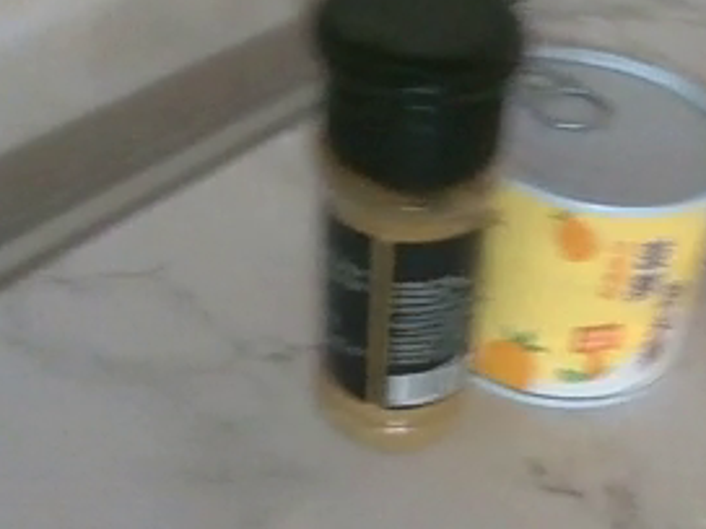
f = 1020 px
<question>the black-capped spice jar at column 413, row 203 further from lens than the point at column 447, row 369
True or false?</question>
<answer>false</answer>
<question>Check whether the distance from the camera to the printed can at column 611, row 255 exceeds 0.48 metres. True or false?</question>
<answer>false</answer>
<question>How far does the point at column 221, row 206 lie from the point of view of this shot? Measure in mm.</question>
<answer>315 millimetres</answer>
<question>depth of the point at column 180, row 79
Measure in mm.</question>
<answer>404 millimetres</answer>
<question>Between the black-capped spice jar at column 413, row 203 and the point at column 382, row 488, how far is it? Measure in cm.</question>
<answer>7.5 centimetres</answer>
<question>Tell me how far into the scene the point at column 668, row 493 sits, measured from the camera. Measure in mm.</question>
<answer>234 millimetres</answer>
